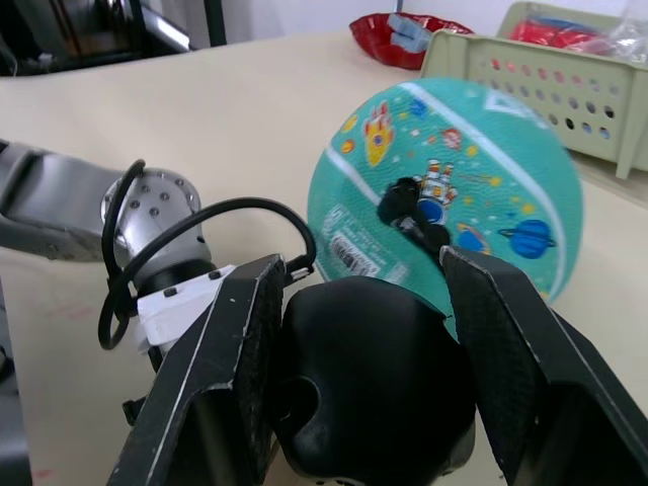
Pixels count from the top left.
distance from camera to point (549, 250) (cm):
20.1
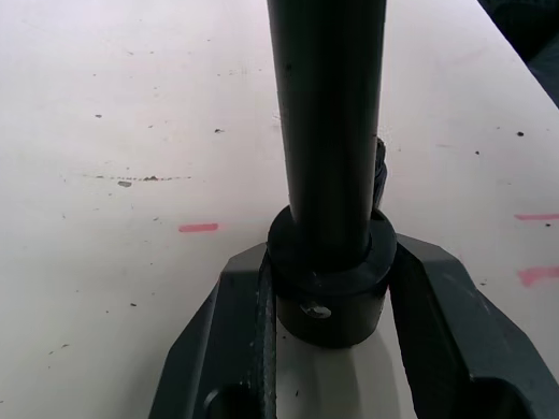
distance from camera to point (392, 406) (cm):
8.9
